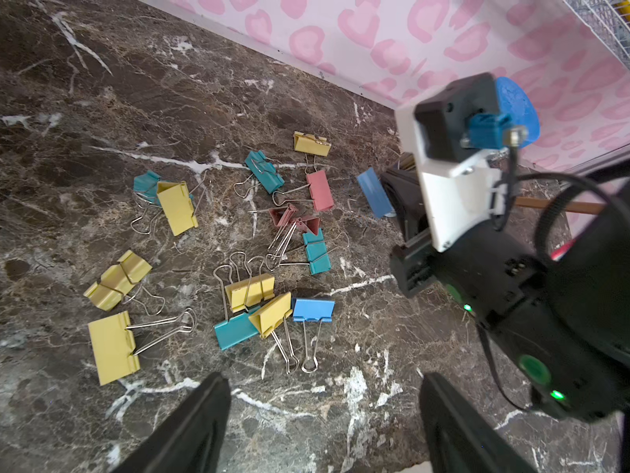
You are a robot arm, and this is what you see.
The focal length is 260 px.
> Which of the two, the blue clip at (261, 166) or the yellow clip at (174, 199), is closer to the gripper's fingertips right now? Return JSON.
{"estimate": "yellow clip"}
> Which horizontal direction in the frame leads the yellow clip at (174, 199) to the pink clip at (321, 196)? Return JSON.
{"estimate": "right"}
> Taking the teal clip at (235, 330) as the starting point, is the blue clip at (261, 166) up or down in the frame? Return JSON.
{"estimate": "up"}
